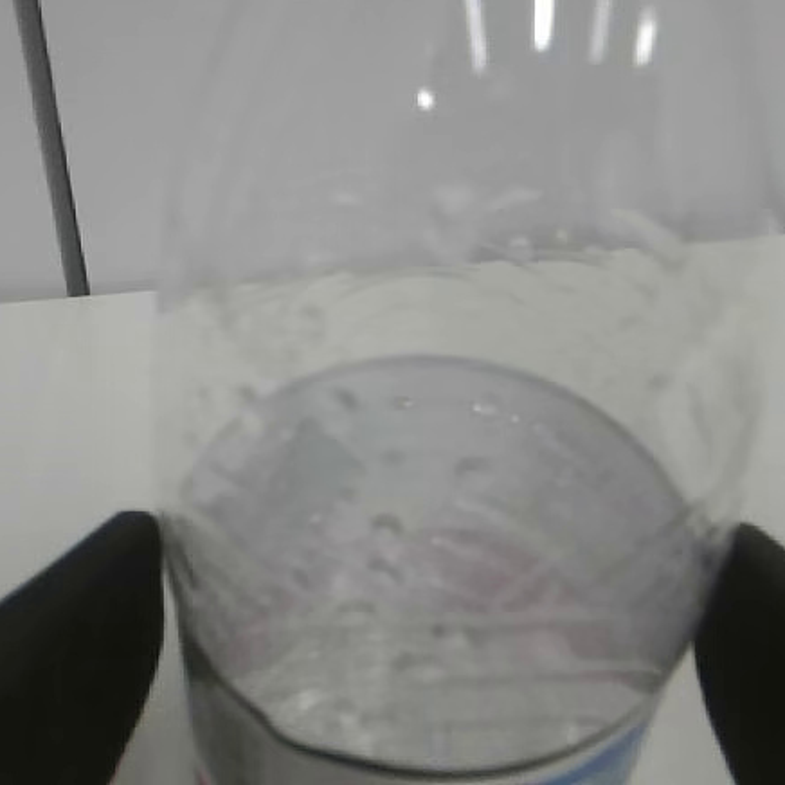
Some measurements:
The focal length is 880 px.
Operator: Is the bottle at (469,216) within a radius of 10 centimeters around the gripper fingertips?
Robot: no
